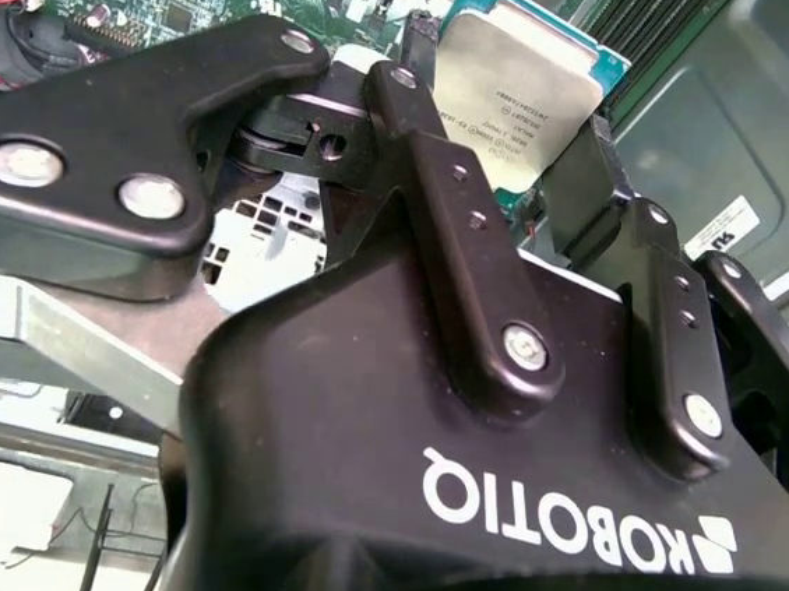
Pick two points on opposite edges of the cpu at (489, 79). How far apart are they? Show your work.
True span: about 3.9 cm
Opposite edges: (438, 47), (574, 133)
Apparent span = sqrt((574 - 438)^2 + (133 - 47)^2) = 161 px
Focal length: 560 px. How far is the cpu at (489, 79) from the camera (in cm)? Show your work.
Distance = focal length * true span / apparent span = 560 * 3.9 / 161 = 13.6 cm
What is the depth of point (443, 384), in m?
0.06
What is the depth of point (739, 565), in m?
0.06
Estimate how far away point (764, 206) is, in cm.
19.7
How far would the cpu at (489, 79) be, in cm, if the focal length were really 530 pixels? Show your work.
Distance = focal length * true span / apparent span = 530 * 3.9 / 161 = 12.8 cm
